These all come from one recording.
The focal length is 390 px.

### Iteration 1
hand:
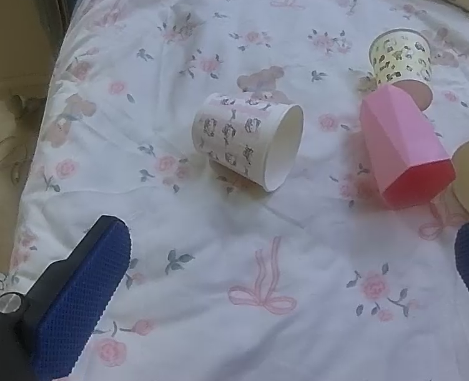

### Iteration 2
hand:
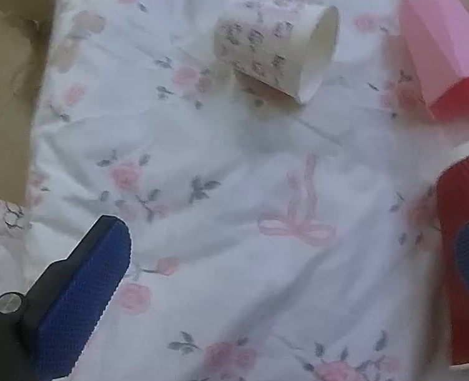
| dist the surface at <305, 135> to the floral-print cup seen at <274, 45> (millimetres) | 68 |
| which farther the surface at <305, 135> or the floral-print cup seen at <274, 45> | surface at <305, 135> |
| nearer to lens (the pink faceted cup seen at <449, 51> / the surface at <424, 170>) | pink faceted cup seen at <449, 51> |
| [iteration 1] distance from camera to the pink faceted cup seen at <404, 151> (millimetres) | 270 |
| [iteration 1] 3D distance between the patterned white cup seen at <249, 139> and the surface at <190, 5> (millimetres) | 280 |
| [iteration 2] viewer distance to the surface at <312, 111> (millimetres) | 268 |
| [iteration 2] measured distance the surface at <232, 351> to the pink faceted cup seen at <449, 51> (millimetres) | 236 |
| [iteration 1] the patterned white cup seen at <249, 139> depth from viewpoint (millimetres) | 278 |
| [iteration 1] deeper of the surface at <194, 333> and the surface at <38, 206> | surface at <38, 206> |
